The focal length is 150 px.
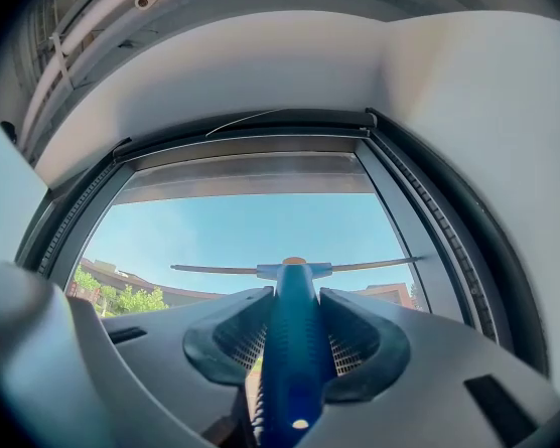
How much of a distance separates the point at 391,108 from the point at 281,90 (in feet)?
0.948

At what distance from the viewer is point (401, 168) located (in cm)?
20.3

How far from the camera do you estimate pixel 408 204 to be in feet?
0.618

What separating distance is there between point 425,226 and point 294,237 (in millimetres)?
268

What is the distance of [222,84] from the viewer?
311 millimetres

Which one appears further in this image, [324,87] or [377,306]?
[324,87]

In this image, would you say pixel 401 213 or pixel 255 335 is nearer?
pixel 255 335

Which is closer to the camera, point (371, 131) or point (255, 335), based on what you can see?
point (255, 335)

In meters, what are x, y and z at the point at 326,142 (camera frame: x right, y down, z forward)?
(0.122, -0.218, 0.360)

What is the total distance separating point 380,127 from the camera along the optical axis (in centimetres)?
28.2

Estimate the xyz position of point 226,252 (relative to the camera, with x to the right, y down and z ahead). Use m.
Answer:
(-0.135, 0.071, 0.375)

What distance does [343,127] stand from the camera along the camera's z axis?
303 millimetres

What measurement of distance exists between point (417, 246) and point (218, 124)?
470 millimetres

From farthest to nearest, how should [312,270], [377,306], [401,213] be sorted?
[401,213] > [312,270] > [377,306]

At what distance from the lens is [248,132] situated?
31.3 cm

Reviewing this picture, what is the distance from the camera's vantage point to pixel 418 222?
168mm

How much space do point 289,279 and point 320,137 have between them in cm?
36.3

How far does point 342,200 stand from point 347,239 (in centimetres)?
11.7

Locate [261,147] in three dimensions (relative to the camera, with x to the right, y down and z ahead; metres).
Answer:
(-0.054, -0.210, 0.390)

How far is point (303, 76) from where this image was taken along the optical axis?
29.0 cm

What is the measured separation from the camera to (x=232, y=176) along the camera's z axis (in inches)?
18.53

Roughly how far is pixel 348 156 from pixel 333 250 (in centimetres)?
28.1

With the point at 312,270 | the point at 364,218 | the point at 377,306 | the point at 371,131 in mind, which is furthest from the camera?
the point at 364,218
